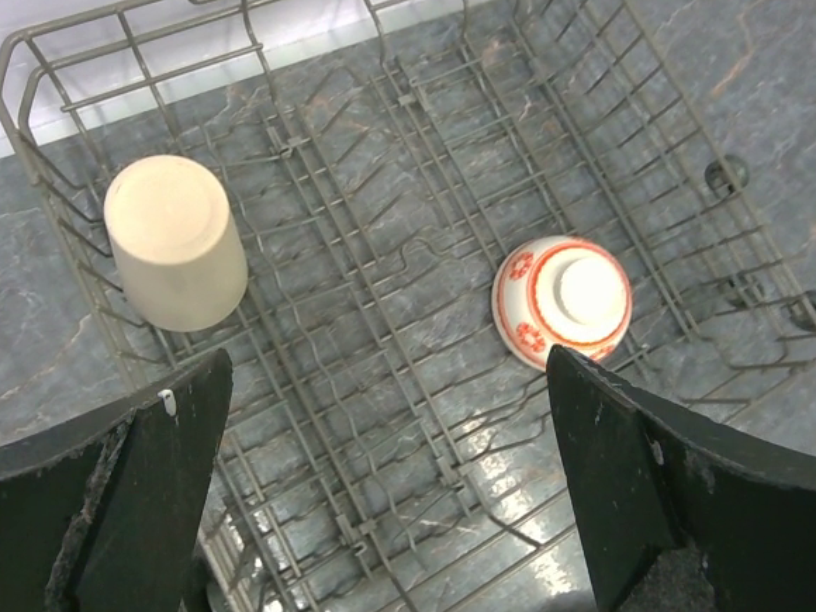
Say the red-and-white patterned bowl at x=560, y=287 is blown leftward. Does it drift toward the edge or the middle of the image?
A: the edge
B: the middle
B

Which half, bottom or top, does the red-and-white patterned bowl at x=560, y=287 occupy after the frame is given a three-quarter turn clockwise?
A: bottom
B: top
B

